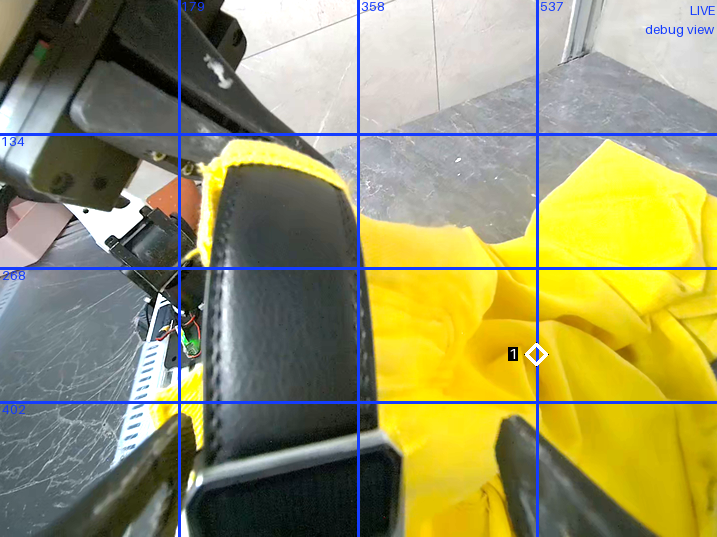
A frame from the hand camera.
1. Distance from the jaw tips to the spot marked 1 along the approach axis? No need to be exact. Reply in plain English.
About 13 cm.
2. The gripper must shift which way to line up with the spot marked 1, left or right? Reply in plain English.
My answer: right.
